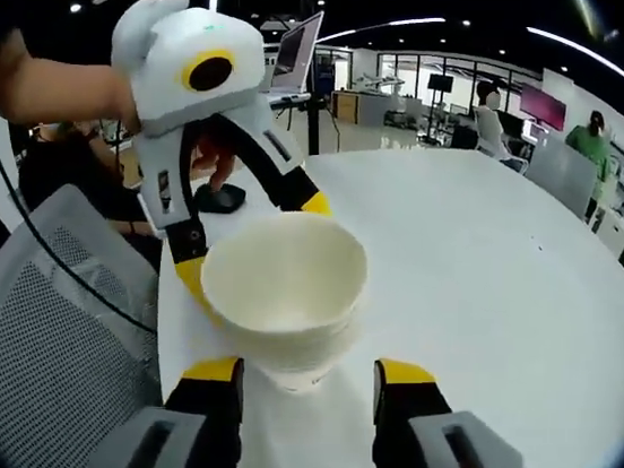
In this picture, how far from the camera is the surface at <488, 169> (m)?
The surface at <488, 169> is at a depth of 0.655 metres.
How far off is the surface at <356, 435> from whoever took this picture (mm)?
From where the picture was taken, the surface at <356, 435> is about 122 millimetres away.
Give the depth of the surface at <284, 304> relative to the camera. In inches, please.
The range from the camera to the surface at <284, 304> is 4.6 inches.
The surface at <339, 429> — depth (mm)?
Measured from the camera, the surface at <339, 429> is 127 millimetres away.
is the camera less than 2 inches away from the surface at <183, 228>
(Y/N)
N.
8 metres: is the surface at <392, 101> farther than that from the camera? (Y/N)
N.
